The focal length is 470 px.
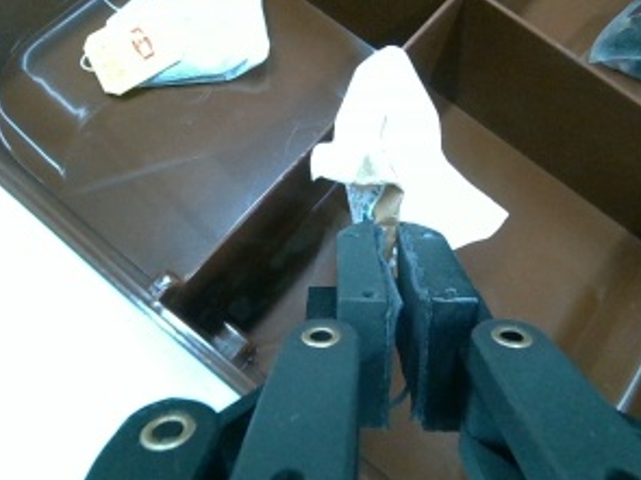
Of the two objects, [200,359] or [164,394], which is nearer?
[200,359]

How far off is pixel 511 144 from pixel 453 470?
0.12 meters

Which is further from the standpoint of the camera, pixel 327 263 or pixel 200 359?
pixel 327 263

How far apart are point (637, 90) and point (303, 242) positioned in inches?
6.08

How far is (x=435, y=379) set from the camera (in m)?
0.07

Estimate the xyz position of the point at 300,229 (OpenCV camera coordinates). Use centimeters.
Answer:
(-0.6, -0.4, 16.3)

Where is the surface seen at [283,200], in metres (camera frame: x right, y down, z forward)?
(-0.010, -0.011, 0.131)

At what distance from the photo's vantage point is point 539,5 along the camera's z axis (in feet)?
0.65

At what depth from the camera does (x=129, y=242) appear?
160 millimetres

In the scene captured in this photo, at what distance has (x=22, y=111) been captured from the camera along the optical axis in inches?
6.76

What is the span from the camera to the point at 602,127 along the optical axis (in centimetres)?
14.4

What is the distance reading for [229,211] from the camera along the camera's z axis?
0.17m

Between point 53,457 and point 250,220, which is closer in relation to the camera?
point 250,220

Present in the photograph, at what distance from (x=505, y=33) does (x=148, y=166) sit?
0.414 ft

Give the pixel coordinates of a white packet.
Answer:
(396, 140)

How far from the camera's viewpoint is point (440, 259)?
0.274ft

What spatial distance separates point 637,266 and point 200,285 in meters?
0.15

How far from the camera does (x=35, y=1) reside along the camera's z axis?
172 millimetres
